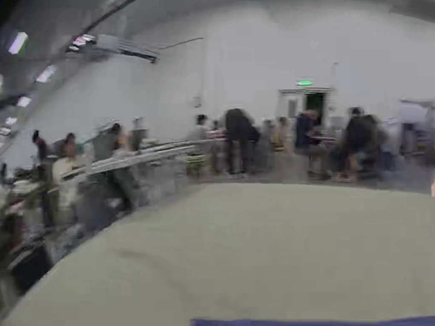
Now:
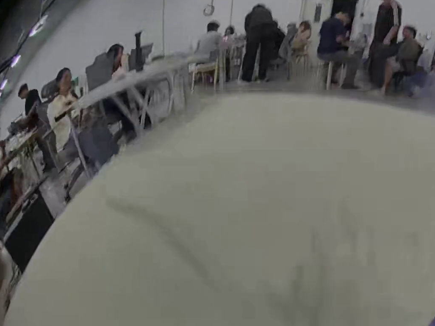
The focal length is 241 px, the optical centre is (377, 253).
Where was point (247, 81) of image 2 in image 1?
[232, 174]
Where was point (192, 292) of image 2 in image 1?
[174, 301]
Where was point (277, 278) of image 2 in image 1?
[236, 294]
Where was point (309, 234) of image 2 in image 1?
[264, 269]
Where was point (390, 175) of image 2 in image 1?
[335, 232]
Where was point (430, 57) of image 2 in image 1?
[397, 142]
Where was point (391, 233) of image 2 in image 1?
[327, 267]
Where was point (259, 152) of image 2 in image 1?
[235, 222]
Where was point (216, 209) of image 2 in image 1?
[199, 256]
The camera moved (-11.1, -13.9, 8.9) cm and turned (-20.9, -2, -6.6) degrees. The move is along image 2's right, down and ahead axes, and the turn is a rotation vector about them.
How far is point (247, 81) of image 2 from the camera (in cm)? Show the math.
Same point in image 1: (232, 174)
Lens distortion: too large to triangulate
Depth by eye ≈ 315.8 cm
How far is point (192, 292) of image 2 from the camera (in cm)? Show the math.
Same point in image 1: (174, 301)
Lens distortion: too large to triangulate
Depth by eye ≈ 27.4 cm
